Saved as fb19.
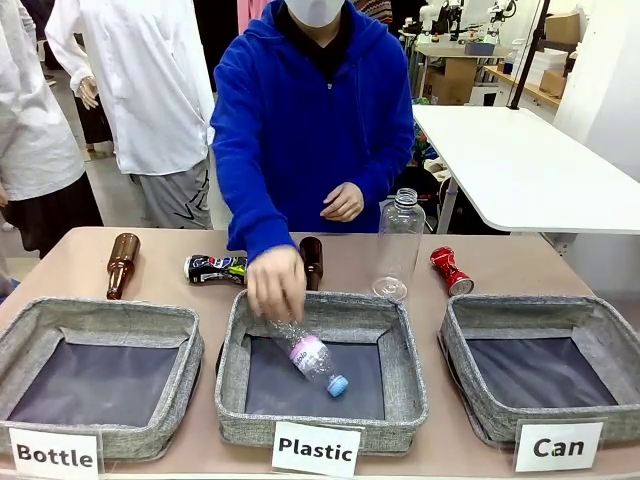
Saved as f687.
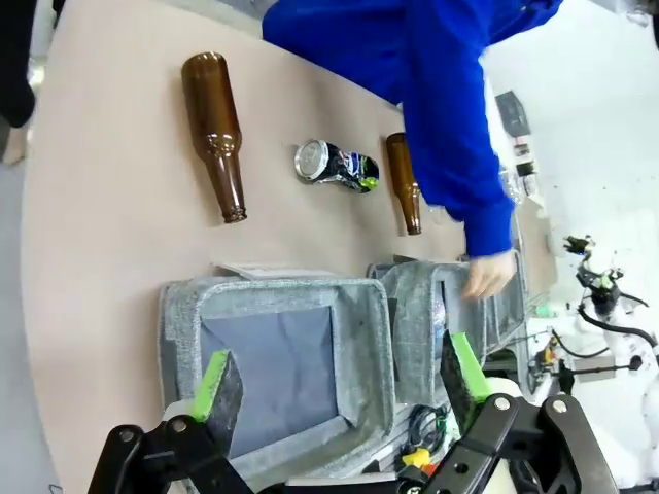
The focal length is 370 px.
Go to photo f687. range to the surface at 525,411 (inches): 3.6
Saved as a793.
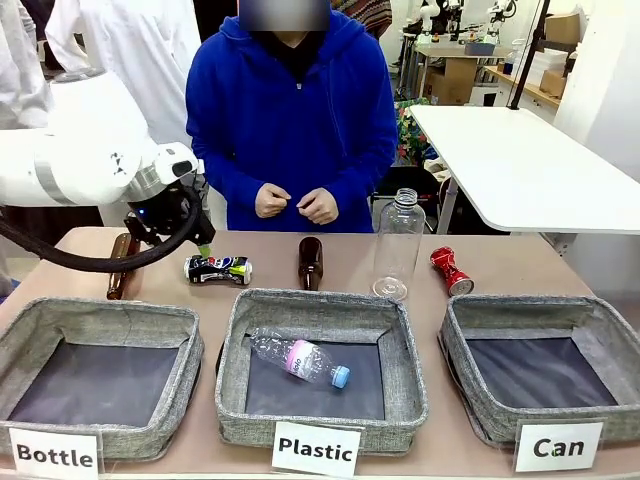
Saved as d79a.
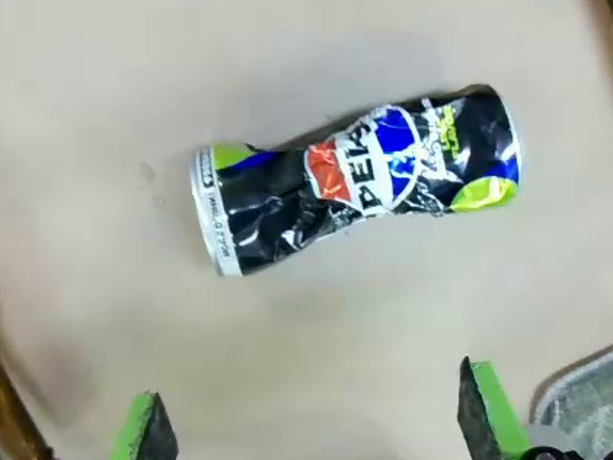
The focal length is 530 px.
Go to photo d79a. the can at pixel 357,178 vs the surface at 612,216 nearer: can at pixel 357,178
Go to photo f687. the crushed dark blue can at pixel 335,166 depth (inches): 19.6
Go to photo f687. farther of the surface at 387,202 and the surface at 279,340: surface at 387,202
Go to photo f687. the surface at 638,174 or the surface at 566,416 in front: surface at 566,416
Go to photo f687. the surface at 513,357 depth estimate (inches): 84.1
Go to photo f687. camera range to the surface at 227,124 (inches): 14.7
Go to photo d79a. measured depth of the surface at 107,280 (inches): 9.4
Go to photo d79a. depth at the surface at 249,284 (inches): 9.7
